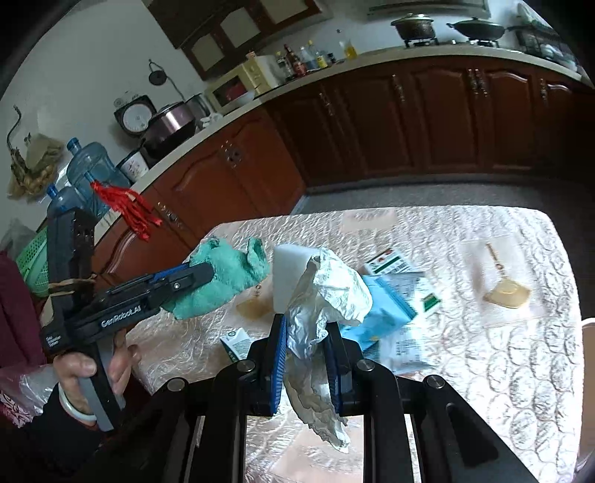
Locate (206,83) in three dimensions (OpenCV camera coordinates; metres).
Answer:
(-0.703, -1.390, 1.270)

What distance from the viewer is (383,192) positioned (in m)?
1.251

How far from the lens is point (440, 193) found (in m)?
1.062

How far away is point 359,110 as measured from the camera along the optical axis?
3.163 feet

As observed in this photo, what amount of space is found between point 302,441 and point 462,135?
133.8cm

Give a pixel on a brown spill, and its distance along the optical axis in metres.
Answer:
(253,308), 0.355 metres

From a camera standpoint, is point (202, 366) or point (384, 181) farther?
point (384, 181)

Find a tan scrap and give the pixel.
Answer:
[508,295]

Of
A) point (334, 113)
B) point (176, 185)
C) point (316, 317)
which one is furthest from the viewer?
point (334, 113)

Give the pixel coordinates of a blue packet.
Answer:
(387, 308)

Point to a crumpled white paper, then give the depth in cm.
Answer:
[327,294], 9.7 cm

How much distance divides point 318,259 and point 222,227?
55.3 cm

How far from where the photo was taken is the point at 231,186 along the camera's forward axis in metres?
1.000

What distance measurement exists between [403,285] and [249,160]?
1065mm

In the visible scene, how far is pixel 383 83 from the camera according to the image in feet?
2.600

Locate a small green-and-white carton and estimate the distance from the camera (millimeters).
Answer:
(236, 344), 315 millimeters

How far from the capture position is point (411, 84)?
2.421 ft

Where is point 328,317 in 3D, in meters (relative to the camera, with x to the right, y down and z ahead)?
(0.013, 0.024, 0.099)

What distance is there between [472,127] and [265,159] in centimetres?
114.1

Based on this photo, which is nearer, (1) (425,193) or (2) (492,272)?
(2) (492,272)

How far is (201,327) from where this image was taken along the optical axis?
371mm

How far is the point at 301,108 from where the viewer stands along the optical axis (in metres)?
1.064
